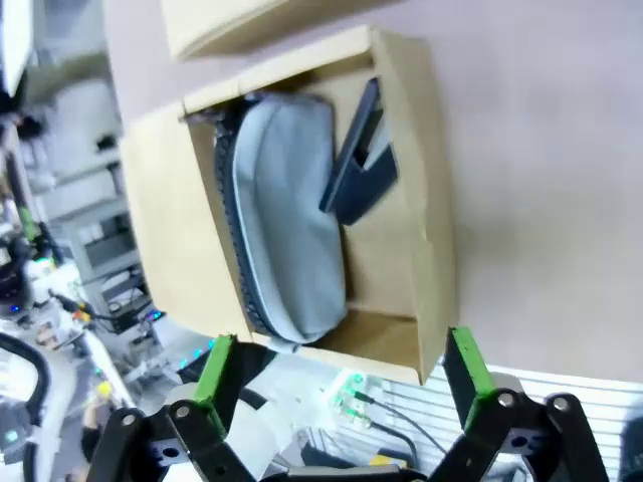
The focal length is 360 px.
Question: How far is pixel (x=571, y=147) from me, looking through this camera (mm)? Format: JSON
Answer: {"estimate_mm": 203}

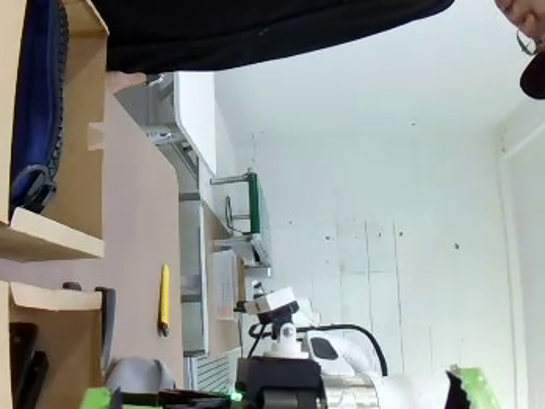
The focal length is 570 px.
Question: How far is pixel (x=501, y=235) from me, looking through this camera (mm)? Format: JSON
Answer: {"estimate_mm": 3615}

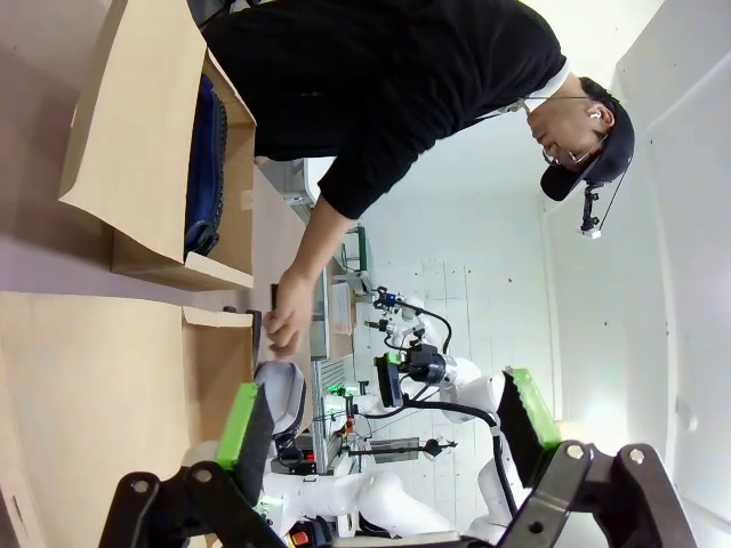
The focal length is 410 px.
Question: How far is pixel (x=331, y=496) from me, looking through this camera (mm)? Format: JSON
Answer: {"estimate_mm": 948}

